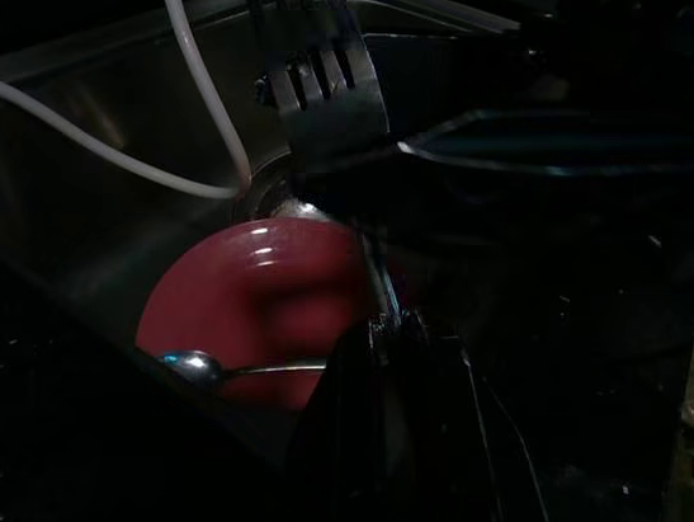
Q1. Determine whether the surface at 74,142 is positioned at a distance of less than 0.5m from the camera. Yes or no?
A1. yes

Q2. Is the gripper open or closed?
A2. Closed, gripping a utensil.

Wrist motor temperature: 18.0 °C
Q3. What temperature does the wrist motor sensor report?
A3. The wrist motor sensor reports a temperature of 18.0 °C.

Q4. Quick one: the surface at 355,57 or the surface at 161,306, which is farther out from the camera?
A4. surface at 161,306

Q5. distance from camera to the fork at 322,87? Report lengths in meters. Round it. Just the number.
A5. 0.11

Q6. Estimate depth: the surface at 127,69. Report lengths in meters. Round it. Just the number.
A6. 0.44

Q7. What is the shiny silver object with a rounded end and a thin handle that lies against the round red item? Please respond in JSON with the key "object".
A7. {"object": "spoon"}

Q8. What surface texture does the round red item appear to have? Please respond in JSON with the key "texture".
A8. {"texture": "smooth and glossy"}

